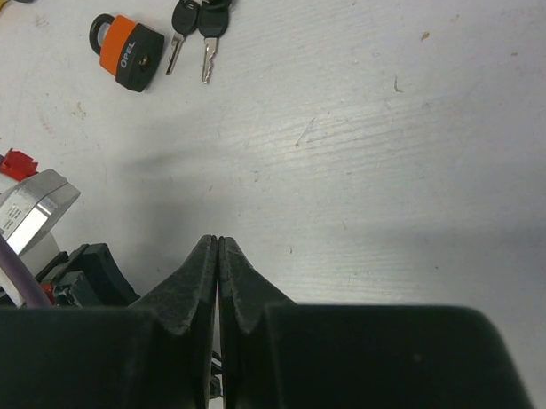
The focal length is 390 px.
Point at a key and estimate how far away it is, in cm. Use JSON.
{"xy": [186, 9], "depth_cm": 27.1}
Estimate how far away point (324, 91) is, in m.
0.235
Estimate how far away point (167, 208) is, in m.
0.300
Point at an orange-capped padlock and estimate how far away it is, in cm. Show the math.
Location: (129, 50)
Edges: (111, 73), (136, 23)
Size in pixels = √((136 − 111)² + (73 − 23)²) = 56 px
Actual size ≈ 4.1 cm
Depth = focal length × actual size ÷ size in pixels = 390 × 4.1 ÷ 56 = 28.6 cm
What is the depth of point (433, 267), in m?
0.214
